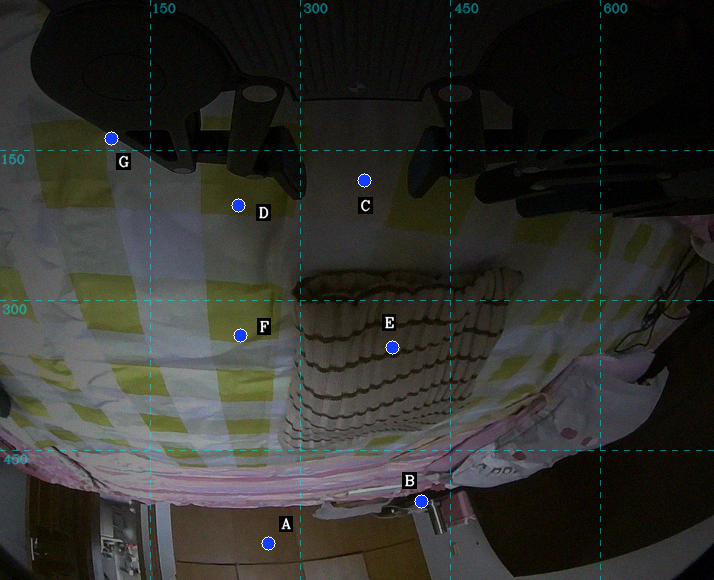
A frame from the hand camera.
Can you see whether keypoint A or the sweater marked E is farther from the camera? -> keypoint A
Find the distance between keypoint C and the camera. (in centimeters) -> 18.3
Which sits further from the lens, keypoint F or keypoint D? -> keypoint F
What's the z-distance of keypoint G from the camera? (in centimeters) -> 12.7
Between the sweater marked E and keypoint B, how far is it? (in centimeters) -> 143.8
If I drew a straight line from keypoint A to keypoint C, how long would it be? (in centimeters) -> 232.9
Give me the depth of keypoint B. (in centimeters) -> 123.3
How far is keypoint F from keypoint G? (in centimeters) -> 17.1
